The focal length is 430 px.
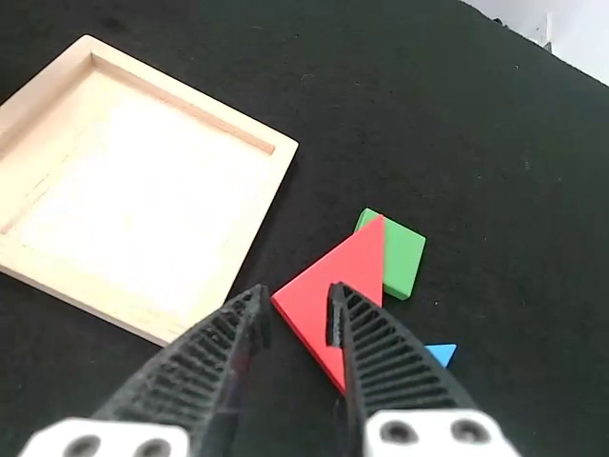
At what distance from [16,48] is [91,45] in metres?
0.034

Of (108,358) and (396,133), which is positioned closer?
(108,358)

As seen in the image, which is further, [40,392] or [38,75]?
[38,75]

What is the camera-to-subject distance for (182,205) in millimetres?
191

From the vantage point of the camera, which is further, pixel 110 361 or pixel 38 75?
pixel 38 75

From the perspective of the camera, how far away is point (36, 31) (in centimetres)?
21.1

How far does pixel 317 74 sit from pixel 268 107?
0.044 m

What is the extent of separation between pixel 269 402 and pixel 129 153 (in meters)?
0.122

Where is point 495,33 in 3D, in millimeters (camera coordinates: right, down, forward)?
(154, -147, 340)

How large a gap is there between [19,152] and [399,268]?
0.556 feet

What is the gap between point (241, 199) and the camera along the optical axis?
0.658 feet

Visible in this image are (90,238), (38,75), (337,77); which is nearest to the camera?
(90,238)

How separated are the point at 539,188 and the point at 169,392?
0.859 feet

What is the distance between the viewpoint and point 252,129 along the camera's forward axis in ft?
0.705

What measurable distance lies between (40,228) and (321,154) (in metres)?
0.134

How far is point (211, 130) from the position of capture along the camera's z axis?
8.45 inches

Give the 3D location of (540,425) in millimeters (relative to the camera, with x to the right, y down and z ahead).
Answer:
(111, 93, 199)

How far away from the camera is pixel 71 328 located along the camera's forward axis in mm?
158

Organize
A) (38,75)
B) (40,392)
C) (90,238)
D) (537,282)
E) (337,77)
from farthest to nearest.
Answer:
(337,77)
(537,282)
(38,75)
(90,238)
(40,392)

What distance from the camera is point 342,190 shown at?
225mm

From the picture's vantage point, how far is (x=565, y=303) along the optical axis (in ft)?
0.776

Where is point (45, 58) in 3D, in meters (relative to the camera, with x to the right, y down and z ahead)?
(-0.120, -0.078, 0.206)

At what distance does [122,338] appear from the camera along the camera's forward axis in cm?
16.1
